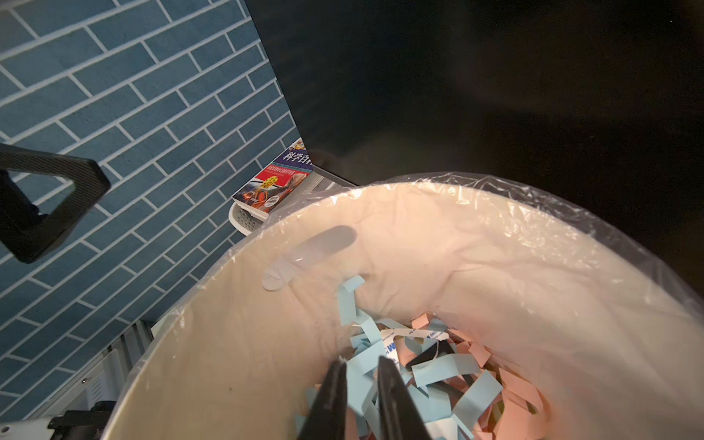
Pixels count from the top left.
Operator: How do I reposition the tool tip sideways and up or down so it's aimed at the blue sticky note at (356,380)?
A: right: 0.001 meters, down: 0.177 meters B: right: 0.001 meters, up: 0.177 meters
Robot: A
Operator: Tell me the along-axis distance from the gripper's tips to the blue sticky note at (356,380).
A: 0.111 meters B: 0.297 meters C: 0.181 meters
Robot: A
